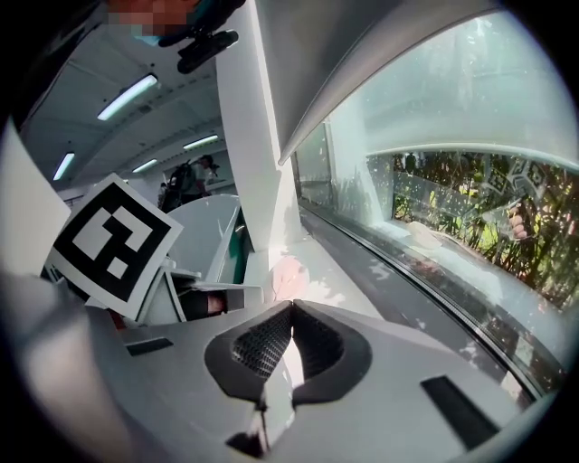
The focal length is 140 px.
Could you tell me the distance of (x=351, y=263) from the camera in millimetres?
319

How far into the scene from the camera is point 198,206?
38.84 inches

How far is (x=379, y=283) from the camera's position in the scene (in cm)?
23.9

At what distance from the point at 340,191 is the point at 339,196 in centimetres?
3.1

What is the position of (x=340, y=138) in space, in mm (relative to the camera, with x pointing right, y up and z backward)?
(246, 474, -582)

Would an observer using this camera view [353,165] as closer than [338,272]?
No

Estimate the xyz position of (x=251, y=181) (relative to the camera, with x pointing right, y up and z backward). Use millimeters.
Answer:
(-139, 188, -463)

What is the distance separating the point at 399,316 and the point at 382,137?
0.560 m

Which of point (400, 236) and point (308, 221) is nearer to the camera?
point (400, 236)

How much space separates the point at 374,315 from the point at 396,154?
1.639 ft

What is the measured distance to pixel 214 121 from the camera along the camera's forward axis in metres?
3.279

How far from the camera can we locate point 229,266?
368mm

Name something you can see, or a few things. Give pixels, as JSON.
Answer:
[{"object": "pink disc", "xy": [290, 274]}]

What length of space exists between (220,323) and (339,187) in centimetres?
76.5

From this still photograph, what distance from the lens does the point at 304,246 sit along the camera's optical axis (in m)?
0.543

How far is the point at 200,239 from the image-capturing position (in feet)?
3.084

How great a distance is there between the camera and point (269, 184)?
1.567ft
